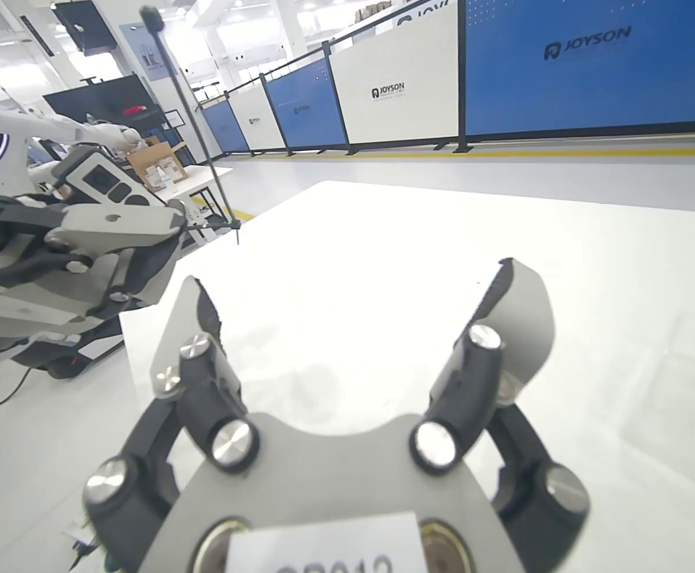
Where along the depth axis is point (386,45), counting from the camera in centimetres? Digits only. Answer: 211
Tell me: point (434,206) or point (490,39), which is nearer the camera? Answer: point (434,206)
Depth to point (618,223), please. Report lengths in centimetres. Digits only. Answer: 31
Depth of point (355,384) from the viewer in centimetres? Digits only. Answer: 27
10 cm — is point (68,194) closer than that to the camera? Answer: no
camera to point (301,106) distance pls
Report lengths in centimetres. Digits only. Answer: 315
